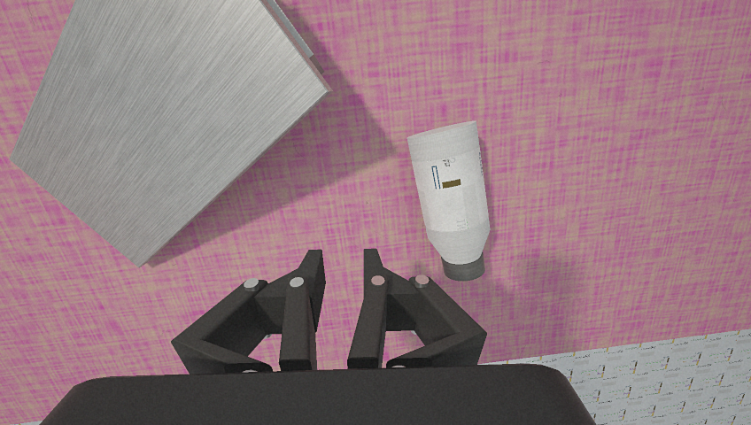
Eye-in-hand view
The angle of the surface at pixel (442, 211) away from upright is 55 degrees.
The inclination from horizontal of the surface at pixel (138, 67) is 16 degrees.
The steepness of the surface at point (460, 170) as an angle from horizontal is 5 degrees.
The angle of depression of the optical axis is 73 degrees.
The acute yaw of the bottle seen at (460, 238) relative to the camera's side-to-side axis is 76 degrees.
